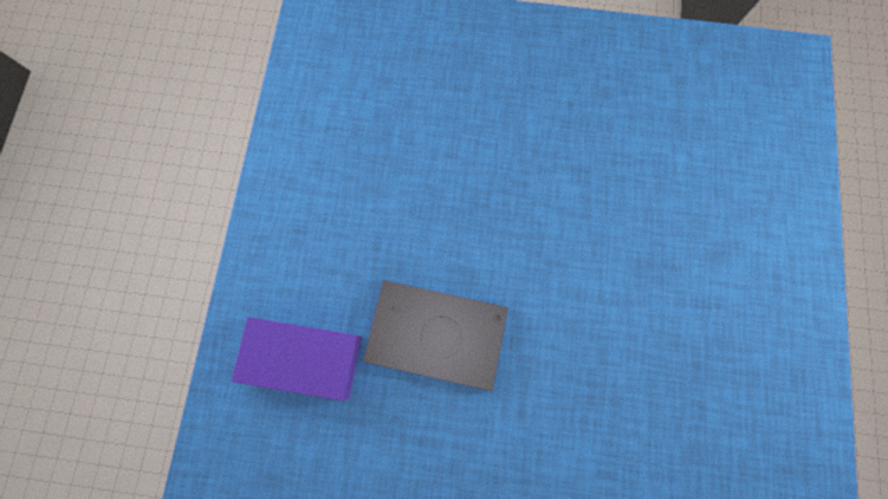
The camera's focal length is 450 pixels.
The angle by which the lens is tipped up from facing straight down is 12 degrees.
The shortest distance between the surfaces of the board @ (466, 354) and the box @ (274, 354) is 7 mm.
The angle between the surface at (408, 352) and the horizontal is 0 degrees.
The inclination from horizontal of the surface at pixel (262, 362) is 0 degrees.
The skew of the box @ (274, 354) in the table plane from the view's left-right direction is 9 degrees.
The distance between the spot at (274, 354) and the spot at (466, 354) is 188 mm.
